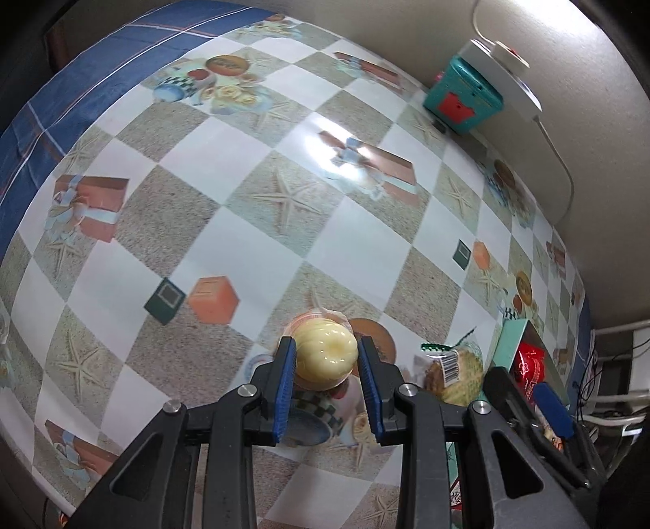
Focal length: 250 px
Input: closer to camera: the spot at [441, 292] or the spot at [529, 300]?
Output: spot at [441, 292]
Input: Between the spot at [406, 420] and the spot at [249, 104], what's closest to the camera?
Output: spot at [406, 420]
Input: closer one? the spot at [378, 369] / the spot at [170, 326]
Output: spot at [378, 369]
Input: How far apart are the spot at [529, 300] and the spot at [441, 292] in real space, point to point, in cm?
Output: 17.7
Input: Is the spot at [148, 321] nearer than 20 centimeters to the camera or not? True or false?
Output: true
